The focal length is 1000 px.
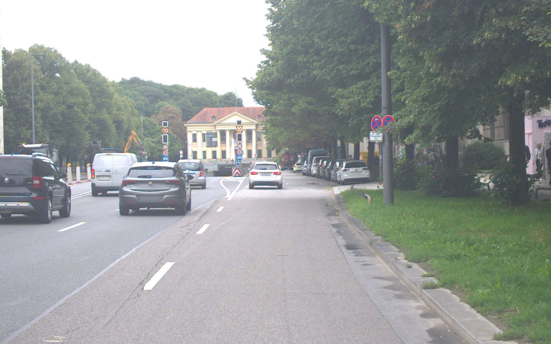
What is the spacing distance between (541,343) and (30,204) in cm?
1691

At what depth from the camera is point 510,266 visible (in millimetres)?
12000

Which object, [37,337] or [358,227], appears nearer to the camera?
[37,337]

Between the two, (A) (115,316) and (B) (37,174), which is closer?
(A) (115,316)

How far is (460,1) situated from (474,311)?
7.56m

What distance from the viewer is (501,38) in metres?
14.4

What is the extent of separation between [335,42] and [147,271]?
19.6m

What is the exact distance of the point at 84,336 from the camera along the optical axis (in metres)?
8.61

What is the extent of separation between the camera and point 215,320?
951 cm

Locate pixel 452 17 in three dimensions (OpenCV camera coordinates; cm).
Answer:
(278, -242, 1583)

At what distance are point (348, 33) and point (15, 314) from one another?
21.1 metres

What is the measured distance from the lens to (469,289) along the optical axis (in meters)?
10.5

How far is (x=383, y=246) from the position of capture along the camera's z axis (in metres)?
16.4

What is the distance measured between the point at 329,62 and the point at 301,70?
38.5 inches

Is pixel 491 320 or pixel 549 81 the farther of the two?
pixel 549 81

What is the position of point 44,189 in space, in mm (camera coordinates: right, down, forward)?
(-5268, 392, 22914)

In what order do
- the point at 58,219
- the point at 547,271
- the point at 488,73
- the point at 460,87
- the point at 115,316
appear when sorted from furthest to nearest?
the point at 58,219, the point at 460,87, the point at 488,73, the point at 547,271, the point at 115,316

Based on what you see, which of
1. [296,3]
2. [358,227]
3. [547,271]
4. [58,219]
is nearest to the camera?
[547,271]

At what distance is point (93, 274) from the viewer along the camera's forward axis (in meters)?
13.3

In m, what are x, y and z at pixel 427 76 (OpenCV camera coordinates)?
(3.07, -1.91, 20.23)

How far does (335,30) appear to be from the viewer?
32.4 metres

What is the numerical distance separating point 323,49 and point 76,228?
501 inches

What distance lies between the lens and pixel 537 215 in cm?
1959
